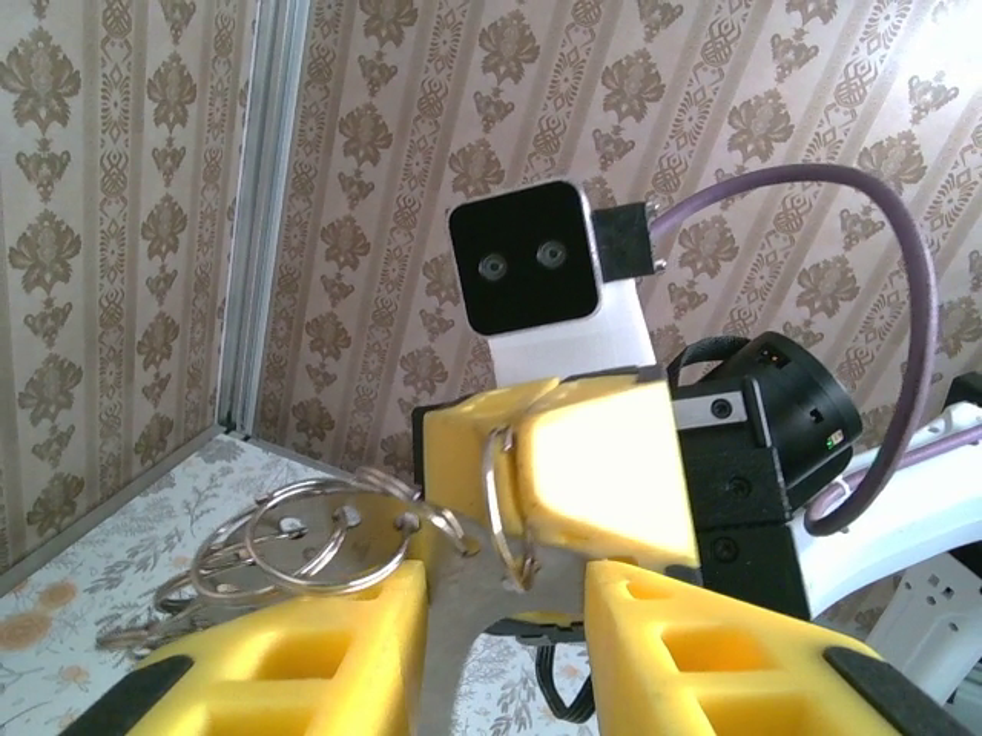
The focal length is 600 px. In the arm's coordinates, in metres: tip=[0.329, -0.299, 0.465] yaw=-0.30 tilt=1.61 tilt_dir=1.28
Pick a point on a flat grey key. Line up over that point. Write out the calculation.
Flat grey key: pixel (442, 635)
Going straight down, the gripper lands at: (507, 587)
Offset right in the image ≈ -0.008 m
Offset up in the image ≈ 0.002 m
Image right, in the arm's axes = (cos(yaw), sin(yaw)) = (cos(-0.30), sin(-0.30)) = (0.955, -0.296)
Image up, in the arm's axes = (-sin(yaw), cos(yaw)) = (0.296, 0.955)
Move = offset right × image right + offset up × image up = -0.008 × (0.955, -0.296) + 0.002 × (0.296, 0.955) = (-0.007, 0.004) m
Goal = tip + move = (0.329, -0.299) + (-0.007, 0.004) = (0.322, -0.295) m
Length of the move = √((-0.007)² + 0.004²) = 0.008 m
Lined up to begin with (within 0.02 m)? 0.008 < 0.02, so yes
